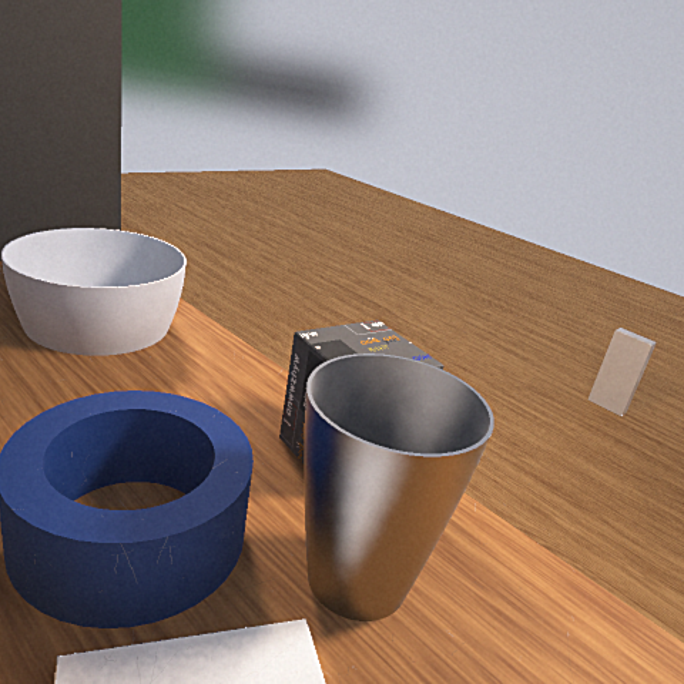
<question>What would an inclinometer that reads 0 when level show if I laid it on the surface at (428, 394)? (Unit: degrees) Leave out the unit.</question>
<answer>85</answer>
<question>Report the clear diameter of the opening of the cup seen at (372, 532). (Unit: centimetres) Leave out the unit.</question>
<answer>8</answer>
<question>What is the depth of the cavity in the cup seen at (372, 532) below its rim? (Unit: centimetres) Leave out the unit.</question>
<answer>10</answer>
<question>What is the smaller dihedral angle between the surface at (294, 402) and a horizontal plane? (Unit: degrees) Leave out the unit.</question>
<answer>90</answer>
